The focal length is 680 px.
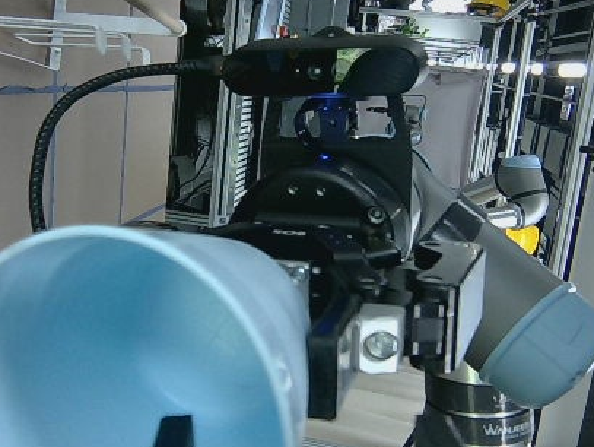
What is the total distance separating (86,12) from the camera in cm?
91.0

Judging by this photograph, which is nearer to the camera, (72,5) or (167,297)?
(167,297)

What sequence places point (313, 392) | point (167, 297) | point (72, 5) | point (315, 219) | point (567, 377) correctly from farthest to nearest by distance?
point (72, 5) > point (567, 377) > point (315, 219) > point (167, 297) > point (313, 392)

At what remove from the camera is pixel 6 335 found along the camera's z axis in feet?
0.495

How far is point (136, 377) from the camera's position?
0.606 ft

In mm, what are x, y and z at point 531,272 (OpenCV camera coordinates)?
(131, 27, 387)

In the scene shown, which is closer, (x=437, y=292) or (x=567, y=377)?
(x=437, y=292)

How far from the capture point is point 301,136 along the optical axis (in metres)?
0.282

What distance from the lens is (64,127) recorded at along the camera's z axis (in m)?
0.911

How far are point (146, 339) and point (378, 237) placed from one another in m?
0.109

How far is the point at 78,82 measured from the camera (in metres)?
0.923

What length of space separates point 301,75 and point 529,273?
0.622 feet

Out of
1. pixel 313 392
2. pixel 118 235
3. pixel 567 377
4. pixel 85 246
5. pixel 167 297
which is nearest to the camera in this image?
pixel 118 235

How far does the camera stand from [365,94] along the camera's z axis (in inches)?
10.95

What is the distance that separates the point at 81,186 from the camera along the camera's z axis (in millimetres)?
983

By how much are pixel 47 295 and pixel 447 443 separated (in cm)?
9.5

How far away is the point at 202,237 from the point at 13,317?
4.6 centimetres

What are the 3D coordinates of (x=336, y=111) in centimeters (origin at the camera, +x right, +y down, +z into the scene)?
(1.6, -4.6, 28.0)

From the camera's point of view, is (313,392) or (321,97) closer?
(313,392)

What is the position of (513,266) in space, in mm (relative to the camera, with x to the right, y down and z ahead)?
(120, 24, 385)

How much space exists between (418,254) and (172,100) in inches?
45.21

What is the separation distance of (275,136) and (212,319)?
0.120 meters

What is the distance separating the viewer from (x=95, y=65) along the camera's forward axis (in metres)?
0.971
